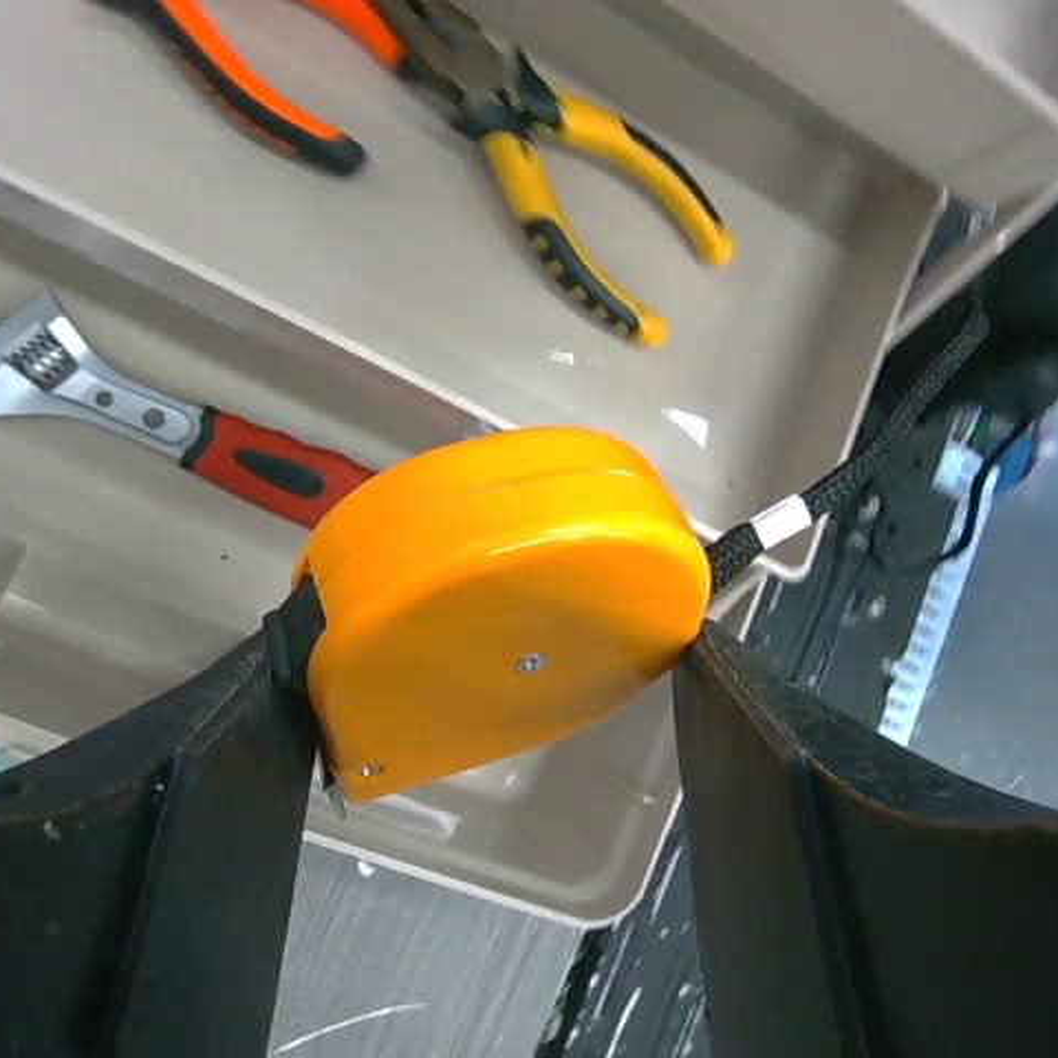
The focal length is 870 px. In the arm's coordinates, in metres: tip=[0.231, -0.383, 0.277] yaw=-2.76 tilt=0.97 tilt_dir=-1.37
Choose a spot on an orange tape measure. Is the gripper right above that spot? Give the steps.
Orange tape measure: at (503, 596)
Going straight down, the gripper lands at: (490, 630)
Offset right in the image ≈ -0.010 m
Offset up in the image ≈ 0.006 m
Image right, in the arm's axes = (cos(yaw), sin(yaw)) = (cos(-2.76), sin(-2.76)) = (-0.928, -0.372)
Image up, in the arm's axes = (-sin(yaw), cos(yaw)) = (0.372, -0.928)
Move = offset right · image right + offset up · image up = -0.010 · (-0.928, -0.372) + 0.006 · (0.372, -0.928) = (0.012, -0.002) m
Target = tip + move = (0.231, -0.383) + (0.012, -0.002) = (0.243, -0.385) m
Distance to move = √(0.012² + (-0.002)²) = 0.012 m
Lined up (within 0.02 m)? 0.012 < 0.02, so yes
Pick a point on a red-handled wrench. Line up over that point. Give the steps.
Red-handled wrench: at (128, 408)
Going straight down, the gripper lands at: (490, 630)
Offset right in the image ≈ -0.096 m
Offset up in the image ≈ 0.082 m
Image right, in the arm's axes = (cos(yaw), sin(yaw)) = (cos(-2.76), sin(-2.76)) = (-0.928, -0.372)
Image up, in the arm's axes = (-sin(yaw), cos(yaw)) = (0.372, -0.928)
Move = offset right · image right + offset up · image up = -0.096 · (-0.928, -0.372) + 0.082 · (0.372, -0.928) = (0.120, -0.040) m
Target = tip + move = (0.231, -0.383) + (0.120, -0.040) = (0.351, -0.423) m
Distance to move = √(0.120² + (-0.040)²) = 0.126 m
Lined up already (within 0.02 m)? 0.126 ≥ 0.02, so no
